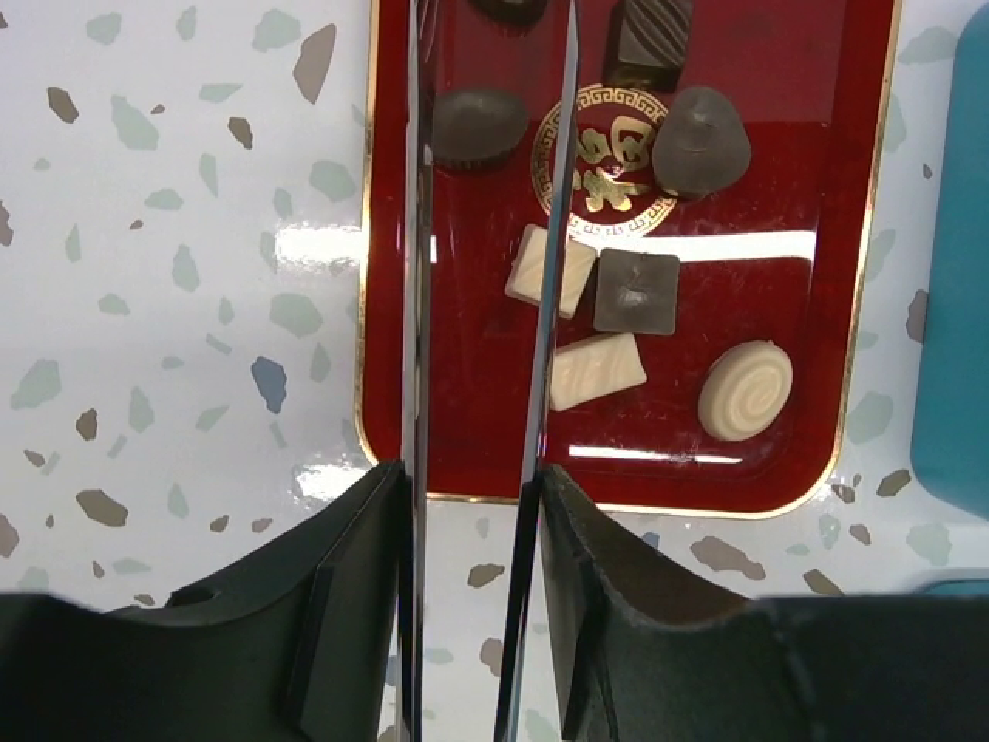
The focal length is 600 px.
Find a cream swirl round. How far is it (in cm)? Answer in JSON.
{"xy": [744, 391], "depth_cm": 20.8}
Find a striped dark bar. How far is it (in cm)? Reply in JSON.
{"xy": [646, 39], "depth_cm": 19.2}
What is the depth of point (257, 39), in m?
0.212
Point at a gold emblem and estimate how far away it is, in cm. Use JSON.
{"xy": [603, 167], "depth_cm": 21.3}
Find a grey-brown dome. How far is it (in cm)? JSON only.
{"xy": [700, 142], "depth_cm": 19.3}
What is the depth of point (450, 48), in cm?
21.0
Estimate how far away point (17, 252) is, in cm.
22.1
